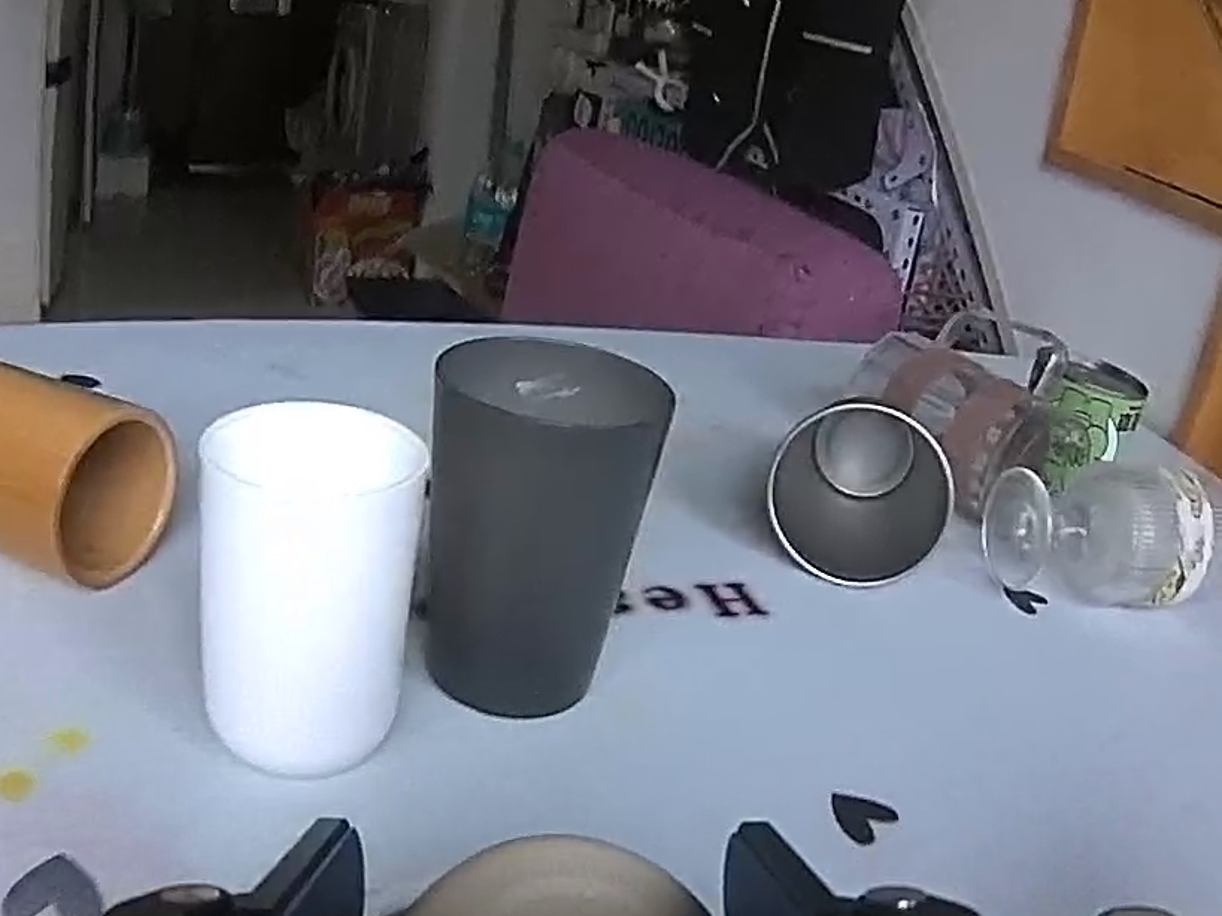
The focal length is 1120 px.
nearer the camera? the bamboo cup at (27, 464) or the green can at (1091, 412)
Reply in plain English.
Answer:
That's the bamboo cup.
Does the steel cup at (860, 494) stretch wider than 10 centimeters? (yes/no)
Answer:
no
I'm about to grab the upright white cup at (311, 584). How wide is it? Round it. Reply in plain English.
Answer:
Roughly 6 centimeters.
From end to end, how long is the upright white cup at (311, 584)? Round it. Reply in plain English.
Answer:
11 centimeters end to end.
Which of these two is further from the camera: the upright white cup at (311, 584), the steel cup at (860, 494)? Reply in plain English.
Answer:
It would be the steel cup.
